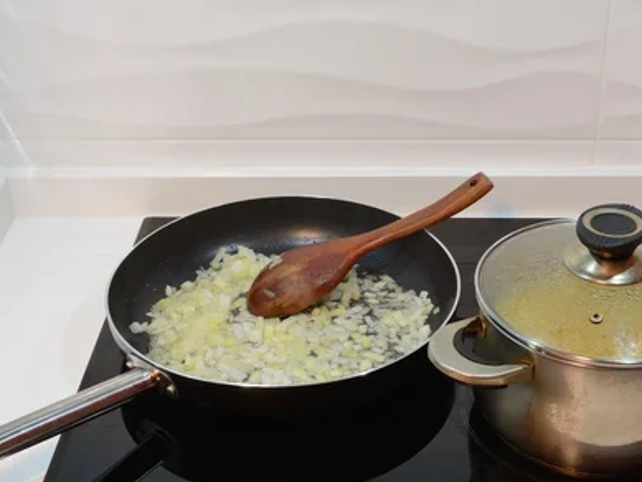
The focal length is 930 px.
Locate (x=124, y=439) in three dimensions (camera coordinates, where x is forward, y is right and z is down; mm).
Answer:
(856, -180, 182)

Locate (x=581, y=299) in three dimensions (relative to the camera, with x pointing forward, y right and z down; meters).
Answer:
(0.75, 0.21, 0.05)

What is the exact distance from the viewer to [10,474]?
82 cm

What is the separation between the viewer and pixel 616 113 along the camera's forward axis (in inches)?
44.0

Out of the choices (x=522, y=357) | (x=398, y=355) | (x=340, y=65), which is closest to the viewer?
(x=522, y=357)

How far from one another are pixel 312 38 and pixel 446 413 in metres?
0.47

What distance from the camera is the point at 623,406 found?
709 millimetres

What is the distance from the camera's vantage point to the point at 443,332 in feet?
2.53

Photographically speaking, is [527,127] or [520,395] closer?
[520,395]

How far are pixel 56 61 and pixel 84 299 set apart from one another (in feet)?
0.94

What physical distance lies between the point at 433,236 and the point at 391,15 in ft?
0.84

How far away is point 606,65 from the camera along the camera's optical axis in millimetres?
1091

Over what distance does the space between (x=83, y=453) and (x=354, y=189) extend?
490 mm

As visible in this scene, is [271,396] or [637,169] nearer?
[271,396]

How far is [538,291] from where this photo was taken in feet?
2.55

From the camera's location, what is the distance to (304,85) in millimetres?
1119

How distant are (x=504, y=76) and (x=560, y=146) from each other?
4.6 inches

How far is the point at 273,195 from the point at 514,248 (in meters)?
0.41

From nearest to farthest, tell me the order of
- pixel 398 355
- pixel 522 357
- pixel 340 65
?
1. pixel 522 357
2. pixel 398 355
3. pixel 340 65

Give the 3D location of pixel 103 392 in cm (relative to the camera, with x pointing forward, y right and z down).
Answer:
(80, -19, 13)

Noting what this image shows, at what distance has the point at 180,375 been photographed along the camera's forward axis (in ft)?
2.67

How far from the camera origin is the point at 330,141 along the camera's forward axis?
3.79ft

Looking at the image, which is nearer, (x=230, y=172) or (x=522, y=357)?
(x=522, y=357)
